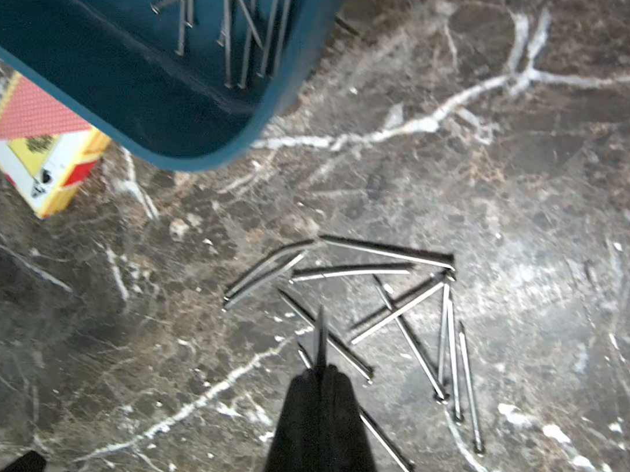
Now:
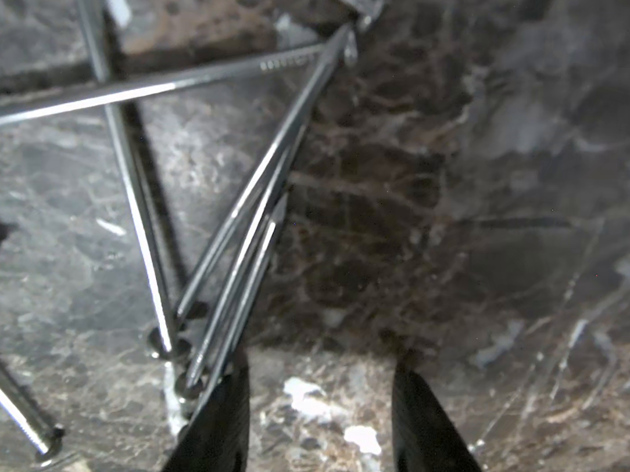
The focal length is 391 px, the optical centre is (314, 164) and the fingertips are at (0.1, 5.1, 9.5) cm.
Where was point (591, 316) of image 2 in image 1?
[613, 331]
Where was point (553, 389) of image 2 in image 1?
out of view
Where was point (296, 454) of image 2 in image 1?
[526, 452]
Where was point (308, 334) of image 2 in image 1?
[495, 379]
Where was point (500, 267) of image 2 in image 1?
[552, 324]
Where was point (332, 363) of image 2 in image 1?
[513, 390]
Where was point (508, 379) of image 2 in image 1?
[601, 375]
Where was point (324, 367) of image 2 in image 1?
[511, 394]
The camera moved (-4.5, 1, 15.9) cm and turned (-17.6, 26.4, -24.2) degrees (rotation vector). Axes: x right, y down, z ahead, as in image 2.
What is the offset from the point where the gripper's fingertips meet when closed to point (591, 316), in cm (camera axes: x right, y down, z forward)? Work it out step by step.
Same point in image 1: (613, 331)
Lens distortion: small
Corrected for the turn = (613, 331) rotated by (17.6, -26.4, 24.2) degrees = (333, 236)
Shift in x = 333 - 591 = -258 px
Pixels from centre = 333 - 314 = 19 px
Depth = (focal length * move right - pixels from centre * move ahead) / shift = (391 * (-4.5) - 19 * 15.9) / (-258) = (-1759.5 - 302.1) / (-258) = -2061.6 / (-258) = 8.0 cm
Right of the camera ≈ 5.7 cm
Down from the camera ≈ 2.9 cm
From the fingertips = (right, down, depth) - fingertips = (5.7, 2.9, 8.0) - (0.1, 5.1, 9.5) = (5.6, -2.2, -1.5) cm
Between the fingers? no
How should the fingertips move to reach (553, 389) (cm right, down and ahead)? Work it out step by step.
Same point in image 1: out of view, so can't triangulate
Estimated depth ≈ 9.4 cm
Right of the camera ≈ 5.8 cm
Down from the camera ≈ 5.1 cm
From the fingertips = (right, down, depth) - fingertips = (5.8, 5.1, 9.4) - (0.1, 5.1, 9.5) = (5.7, 0.0, -0.1) cm
Between the fingers? no
